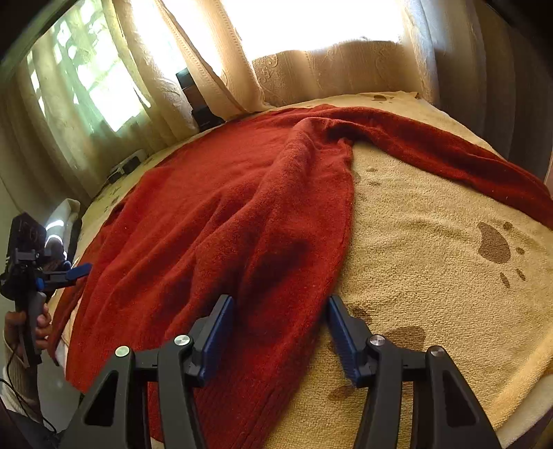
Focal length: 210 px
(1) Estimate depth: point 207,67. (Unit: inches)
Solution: 13.7
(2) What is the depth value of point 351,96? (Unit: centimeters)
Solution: 43.3
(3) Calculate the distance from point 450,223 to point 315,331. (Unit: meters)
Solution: 0.139
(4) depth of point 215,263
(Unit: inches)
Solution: 5.3
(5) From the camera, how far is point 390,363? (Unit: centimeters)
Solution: 6.2
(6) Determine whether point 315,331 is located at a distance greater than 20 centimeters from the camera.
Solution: No.
